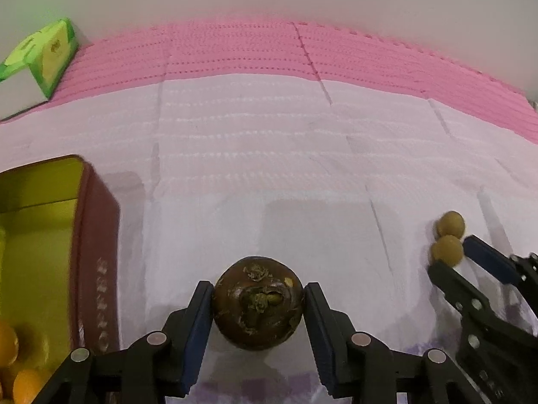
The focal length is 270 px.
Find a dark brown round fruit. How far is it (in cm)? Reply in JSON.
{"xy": [257, 308], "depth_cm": 9.9}
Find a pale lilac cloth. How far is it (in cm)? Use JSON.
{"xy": [256, 195], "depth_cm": 17.2}
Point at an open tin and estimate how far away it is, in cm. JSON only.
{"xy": [94, 238], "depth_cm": 12.0}
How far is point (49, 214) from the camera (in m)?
0.15
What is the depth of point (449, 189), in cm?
19.2
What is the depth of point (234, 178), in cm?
17.6
